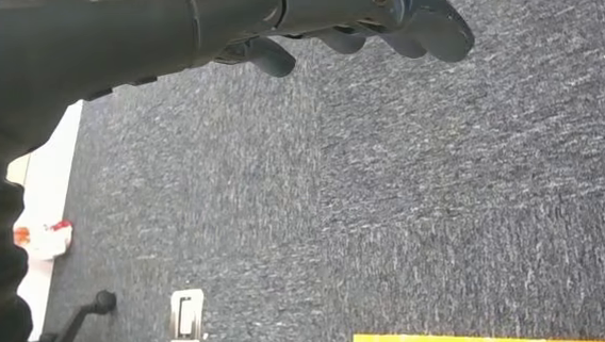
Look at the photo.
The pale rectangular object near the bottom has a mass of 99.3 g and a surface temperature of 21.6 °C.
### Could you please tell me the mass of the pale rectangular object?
The pale rectangular object has a mass of 99.3 g.

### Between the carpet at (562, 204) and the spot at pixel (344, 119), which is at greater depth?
spot at pixel (344, 119)

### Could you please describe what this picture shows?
A dark robotic hand reaches over a grey carpeted surface, with a small pale rectangular frame-like object and an orange edge at the bottom, and a white and red item at the left.

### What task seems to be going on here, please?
Unclear; perhaps reaching for something

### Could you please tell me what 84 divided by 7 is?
12

